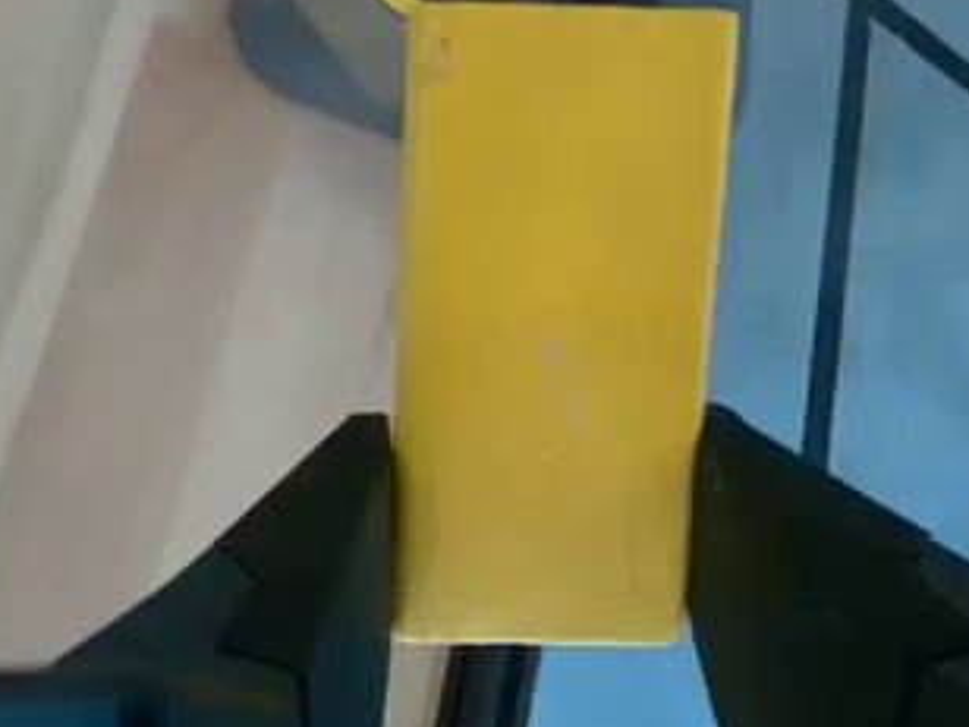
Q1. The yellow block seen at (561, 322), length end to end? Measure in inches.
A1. 2.4 in

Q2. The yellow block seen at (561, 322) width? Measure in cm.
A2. 2.9 cm

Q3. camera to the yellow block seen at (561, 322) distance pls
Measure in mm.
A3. 96 mm

